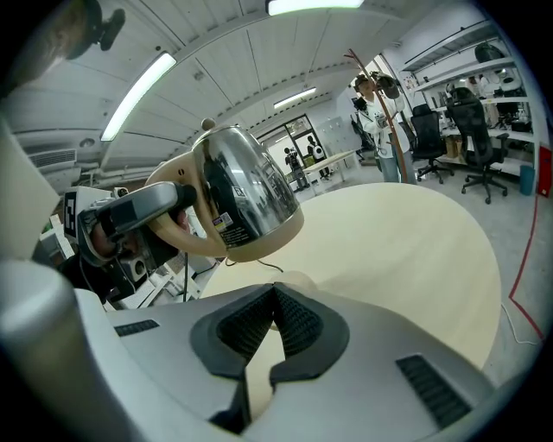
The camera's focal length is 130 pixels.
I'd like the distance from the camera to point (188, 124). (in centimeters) 218.6 cm
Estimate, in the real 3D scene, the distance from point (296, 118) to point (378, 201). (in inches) 203.9 in
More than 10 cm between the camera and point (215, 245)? yes
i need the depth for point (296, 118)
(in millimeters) 4102 mm
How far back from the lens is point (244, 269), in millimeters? 516 mm
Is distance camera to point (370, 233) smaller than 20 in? yes
